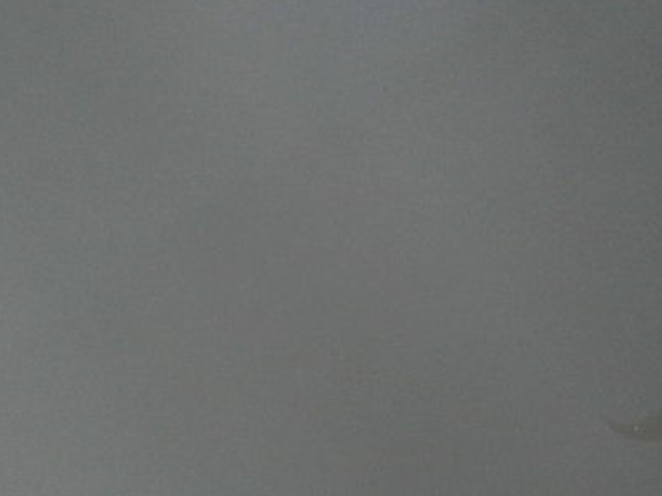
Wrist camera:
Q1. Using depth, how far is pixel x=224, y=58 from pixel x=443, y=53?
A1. Around 3.9 in.

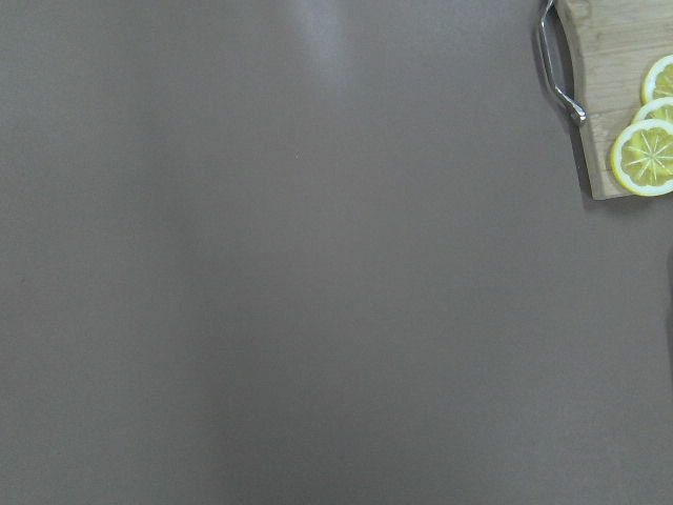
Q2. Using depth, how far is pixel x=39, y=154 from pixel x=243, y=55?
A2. Around 6.9 in.

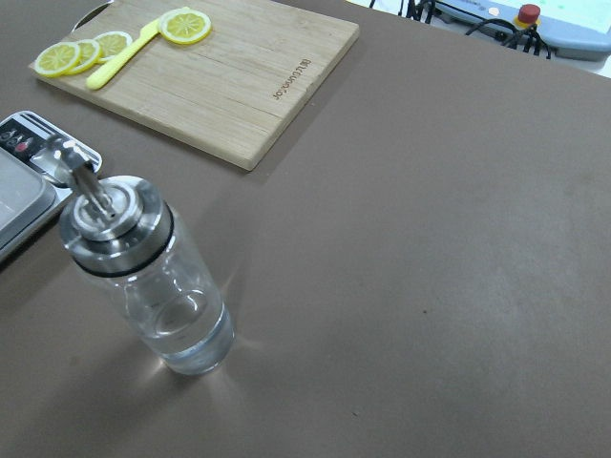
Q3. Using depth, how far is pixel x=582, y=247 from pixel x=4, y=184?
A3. Around 20.2 in.

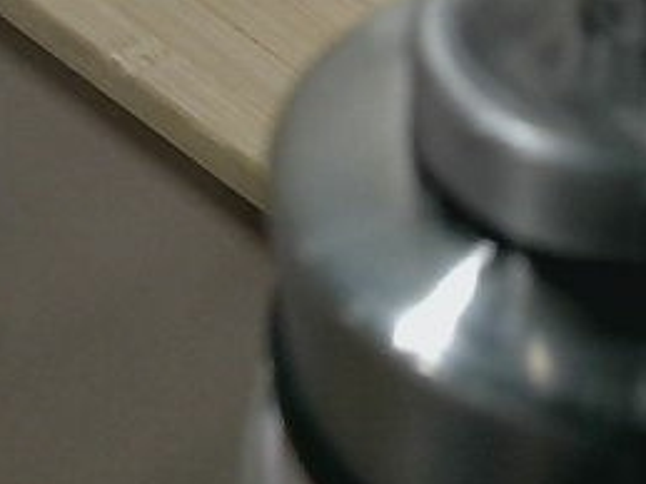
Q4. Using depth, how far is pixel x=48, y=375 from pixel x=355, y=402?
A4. Around 7.0 in.

